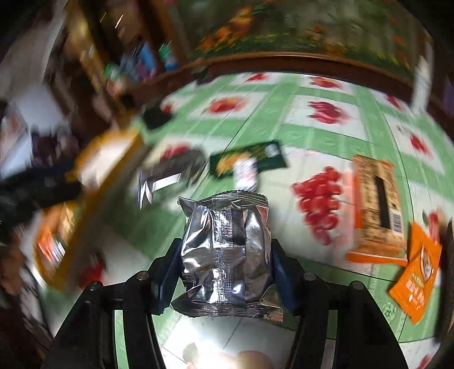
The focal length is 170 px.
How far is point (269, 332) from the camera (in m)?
0.100
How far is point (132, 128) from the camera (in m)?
0.382
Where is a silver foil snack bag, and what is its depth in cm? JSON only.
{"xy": [227, 250], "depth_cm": 9.9}
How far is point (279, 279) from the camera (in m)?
0.087
